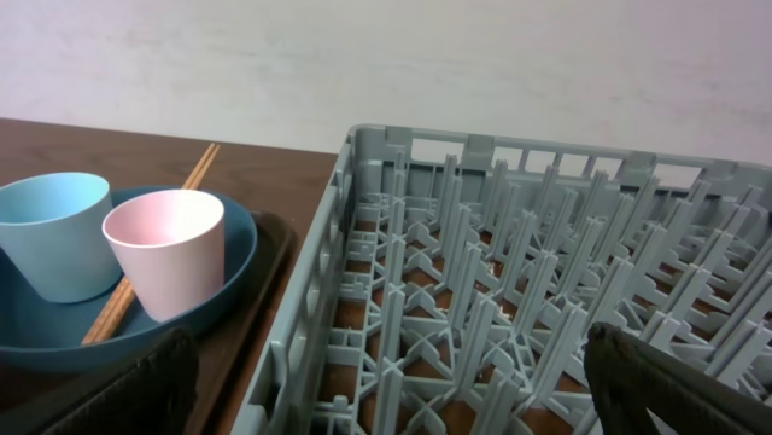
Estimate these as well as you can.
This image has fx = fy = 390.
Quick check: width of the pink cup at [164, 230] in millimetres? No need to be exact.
Somewhere near 72 mm.

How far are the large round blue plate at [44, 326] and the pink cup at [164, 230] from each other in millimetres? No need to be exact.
About 107 mm apart.

